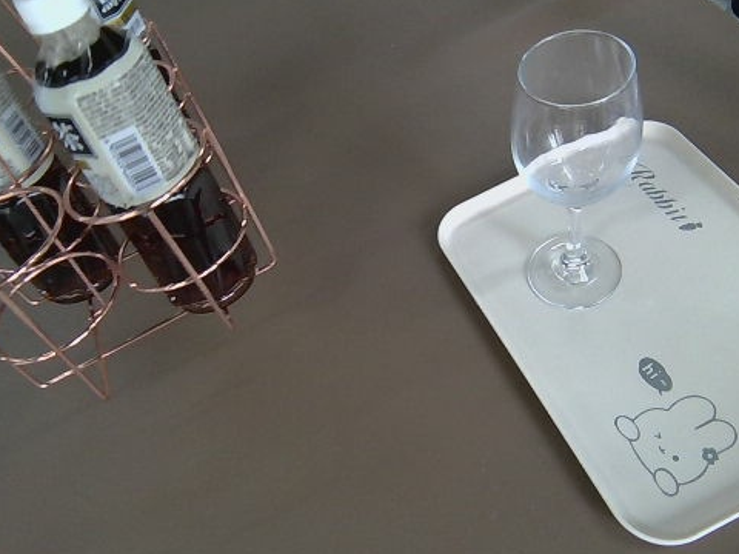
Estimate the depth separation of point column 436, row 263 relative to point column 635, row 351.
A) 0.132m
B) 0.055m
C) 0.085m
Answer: C
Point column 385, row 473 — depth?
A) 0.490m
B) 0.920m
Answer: A
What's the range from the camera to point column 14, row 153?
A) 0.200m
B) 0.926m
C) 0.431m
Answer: C
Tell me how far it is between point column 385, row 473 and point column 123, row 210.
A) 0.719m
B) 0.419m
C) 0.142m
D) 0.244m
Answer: D
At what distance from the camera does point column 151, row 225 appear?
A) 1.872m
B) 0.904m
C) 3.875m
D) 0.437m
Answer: D
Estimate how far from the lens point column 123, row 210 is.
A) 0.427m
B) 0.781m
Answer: A
